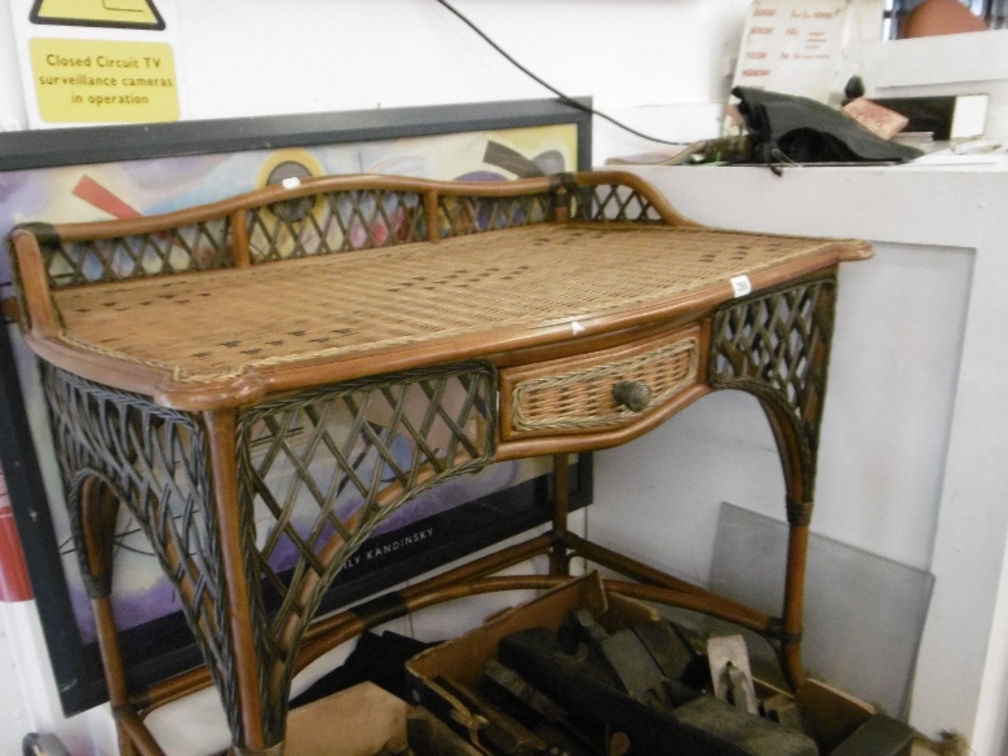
Measure how far the black bag near (810, 132) and pixel (425, 526) are from each other. (Unit: metres) -> 0.88
What distance separates pixel (390, 219) from the camera? (Unit: metres) -> 1.86
Which one is closer to the lens, pixel (648, 496) or the black bag near (810, 132), in this image? -> black bag near (810, 132)
